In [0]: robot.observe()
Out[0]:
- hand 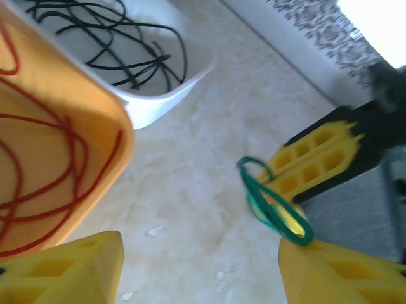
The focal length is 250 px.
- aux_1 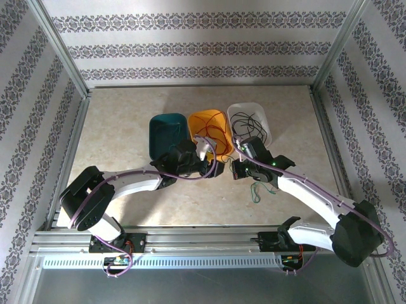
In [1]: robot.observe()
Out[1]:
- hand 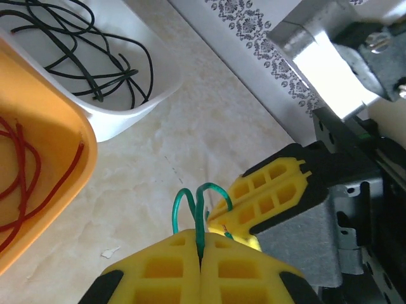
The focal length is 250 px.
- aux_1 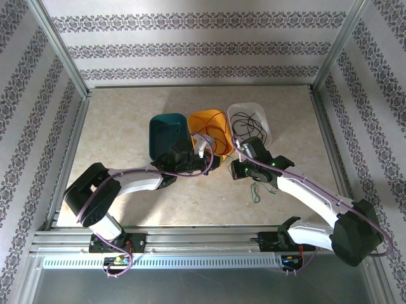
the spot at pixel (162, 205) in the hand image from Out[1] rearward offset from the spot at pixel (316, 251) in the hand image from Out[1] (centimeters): 14.9
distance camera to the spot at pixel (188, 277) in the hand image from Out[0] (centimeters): 21.2
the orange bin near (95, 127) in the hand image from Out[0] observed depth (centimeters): 21.2
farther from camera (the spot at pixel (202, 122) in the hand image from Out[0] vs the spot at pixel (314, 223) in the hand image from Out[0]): spot at pixel (202, 122) in the hand image from Out[0]
